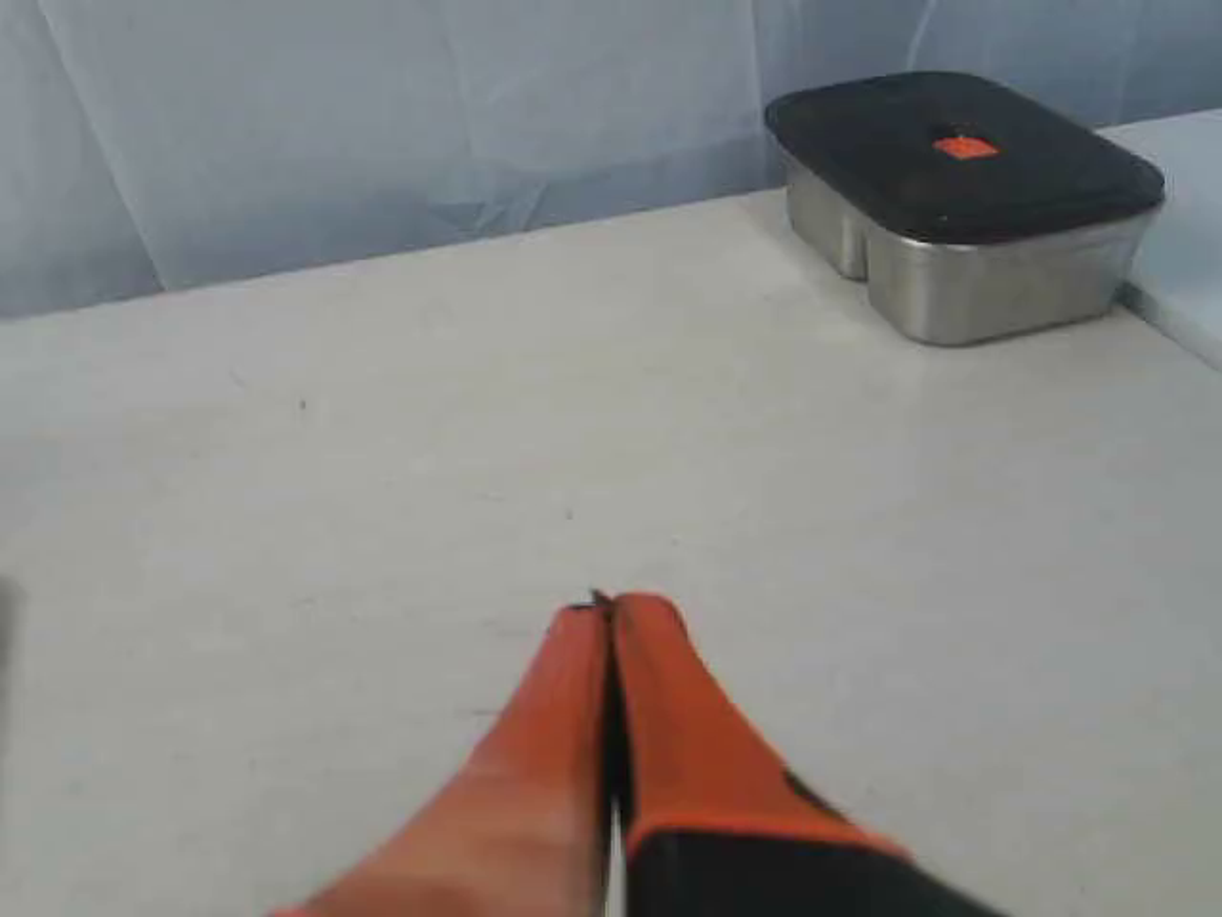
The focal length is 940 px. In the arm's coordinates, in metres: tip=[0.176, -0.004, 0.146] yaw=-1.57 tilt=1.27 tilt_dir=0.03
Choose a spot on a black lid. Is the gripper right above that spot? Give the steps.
Black lid: at (965, 201)
Spot straight below the gripper: below the image
Offset right in the image ≈ 0.166 m
Offset up in the image ≈ 0.356 m
Image right, in the arm's axes = (cos(yaw), sin(yaw)) = (cos(-1.57), sin(-1.57)) = (0.001, -1.000)
Image up, in the arm's axes = (-sin(yaw), cos(yaw)) = (1.000, 0.001)
Move = offset right × image right + offset up × image up = 0.166 × (0.001, -1.000) + 0.356 × (1.000, 0.001) = (0.356, -0.166) m
Target = tip + move = (0.176, -0.004) + (0.356, -0.166) = (0.532, -0.170) m
Distance to move = √(0.356² + (-0.166)²) = 0.393 m
Lined up (within 0.02 m)? 0.393 ≥ 0.02, so no
